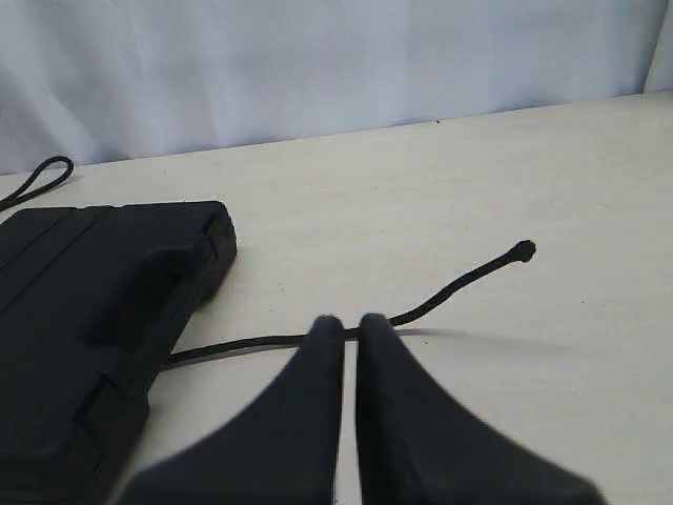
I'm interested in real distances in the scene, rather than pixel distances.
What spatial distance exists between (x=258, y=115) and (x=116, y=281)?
16.01 inches

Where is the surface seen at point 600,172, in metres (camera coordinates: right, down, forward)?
(0.282, -0.063, 0.556)

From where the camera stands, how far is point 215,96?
70.1 cm

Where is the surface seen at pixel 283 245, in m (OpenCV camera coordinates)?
(-0.051, 0.014, 0.505)

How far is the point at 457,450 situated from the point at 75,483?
0.263m

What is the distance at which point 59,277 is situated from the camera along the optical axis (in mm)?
377

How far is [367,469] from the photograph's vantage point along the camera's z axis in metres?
0.095

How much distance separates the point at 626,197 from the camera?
0.509 metres

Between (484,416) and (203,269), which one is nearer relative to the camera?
(484,416)

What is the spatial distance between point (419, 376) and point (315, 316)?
33.1cm

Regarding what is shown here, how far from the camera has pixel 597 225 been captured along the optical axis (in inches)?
18.71

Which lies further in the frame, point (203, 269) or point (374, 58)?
point (374, 58)

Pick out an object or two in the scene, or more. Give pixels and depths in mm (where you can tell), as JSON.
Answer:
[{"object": "cord", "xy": [452, 289]}, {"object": "case", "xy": [96, 296], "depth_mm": 352}]

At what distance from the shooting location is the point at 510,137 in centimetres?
65.7

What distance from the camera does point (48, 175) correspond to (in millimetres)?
723

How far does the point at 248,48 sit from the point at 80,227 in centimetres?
33.7

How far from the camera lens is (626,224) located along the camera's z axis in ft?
1.549

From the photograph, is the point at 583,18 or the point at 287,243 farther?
the point at 583,18
